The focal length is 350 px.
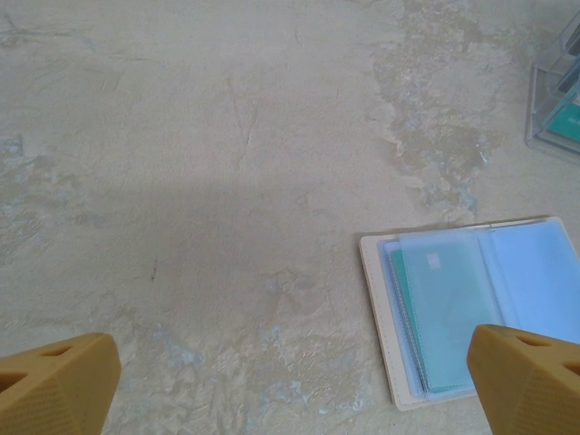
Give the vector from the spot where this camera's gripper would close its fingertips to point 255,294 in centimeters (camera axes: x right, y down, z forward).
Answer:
(-2.0, 1.5, 12.6)

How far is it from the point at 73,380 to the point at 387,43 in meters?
0.331

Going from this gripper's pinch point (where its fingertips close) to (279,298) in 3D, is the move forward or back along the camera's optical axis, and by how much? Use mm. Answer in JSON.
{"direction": "forward", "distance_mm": 127}

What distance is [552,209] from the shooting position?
0.270 metres

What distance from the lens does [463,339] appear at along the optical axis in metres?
0.223

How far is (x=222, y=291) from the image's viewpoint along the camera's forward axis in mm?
218

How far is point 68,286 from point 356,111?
23.5 cm

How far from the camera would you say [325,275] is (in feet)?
0.752

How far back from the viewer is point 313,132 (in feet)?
0.879

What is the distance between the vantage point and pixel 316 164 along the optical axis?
10.17 inches

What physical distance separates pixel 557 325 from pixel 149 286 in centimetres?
26.7

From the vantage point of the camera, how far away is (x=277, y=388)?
0.202 meters

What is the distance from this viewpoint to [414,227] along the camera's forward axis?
25.1cm

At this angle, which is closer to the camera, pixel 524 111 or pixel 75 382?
pixel 75 382

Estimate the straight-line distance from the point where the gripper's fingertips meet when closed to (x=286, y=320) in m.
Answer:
0.126

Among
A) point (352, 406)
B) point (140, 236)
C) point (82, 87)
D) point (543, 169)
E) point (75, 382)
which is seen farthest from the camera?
point (543, 169)

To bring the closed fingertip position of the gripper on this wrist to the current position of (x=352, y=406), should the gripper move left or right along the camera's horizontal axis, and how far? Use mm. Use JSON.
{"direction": "right", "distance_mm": 37}

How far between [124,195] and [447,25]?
0.323 m

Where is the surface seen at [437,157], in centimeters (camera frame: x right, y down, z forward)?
(11.8, -4.5, 27.4)

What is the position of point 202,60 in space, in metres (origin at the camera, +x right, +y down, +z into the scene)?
(-0.067, -0.123, 0.280)

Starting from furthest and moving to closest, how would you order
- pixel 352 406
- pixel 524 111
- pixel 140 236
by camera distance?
pixel 524 111 → pixel 140 236 → pixel 352 406

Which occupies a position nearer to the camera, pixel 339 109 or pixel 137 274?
pixel 137 274

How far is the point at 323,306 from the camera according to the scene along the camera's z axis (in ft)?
0.729

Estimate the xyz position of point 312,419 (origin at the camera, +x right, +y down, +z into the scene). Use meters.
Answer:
(0.015, 0.115, 0.199)

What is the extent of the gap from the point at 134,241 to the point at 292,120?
0.465 ft

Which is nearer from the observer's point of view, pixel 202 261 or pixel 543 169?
pixel 202 261

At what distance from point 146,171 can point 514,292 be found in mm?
264
